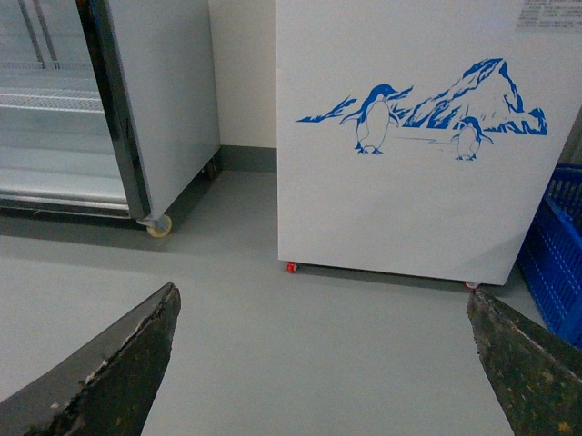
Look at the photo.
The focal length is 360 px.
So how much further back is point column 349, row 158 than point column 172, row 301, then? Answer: 58.9 centimeters
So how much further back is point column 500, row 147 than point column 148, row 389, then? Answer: 53.7 centimeters
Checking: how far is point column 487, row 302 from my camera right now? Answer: 9.2 centimeters
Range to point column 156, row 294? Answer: 9.1 centimeters
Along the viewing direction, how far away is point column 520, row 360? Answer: 7.9 centimeters
